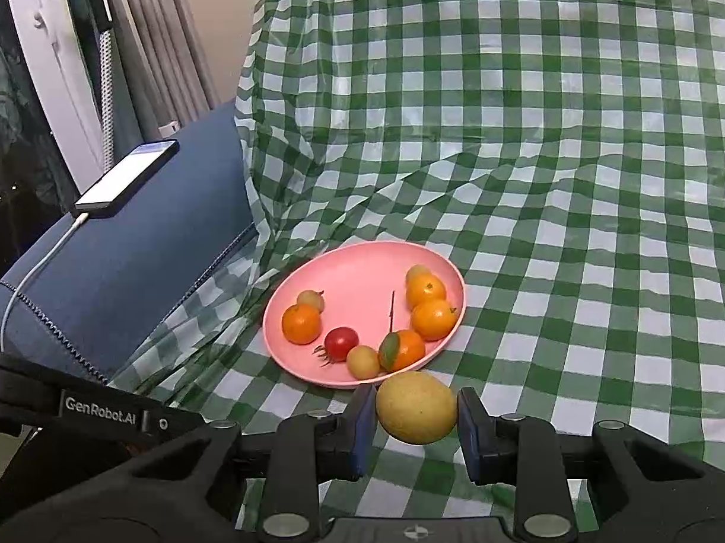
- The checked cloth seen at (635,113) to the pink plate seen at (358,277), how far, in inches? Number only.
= 18.2
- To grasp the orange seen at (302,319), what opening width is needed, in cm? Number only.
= 4.0
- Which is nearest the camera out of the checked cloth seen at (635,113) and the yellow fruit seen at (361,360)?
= yellow fruit
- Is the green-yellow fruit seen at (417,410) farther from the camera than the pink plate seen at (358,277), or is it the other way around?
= pink plate
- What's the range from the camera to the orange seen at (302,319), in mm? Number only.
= 413
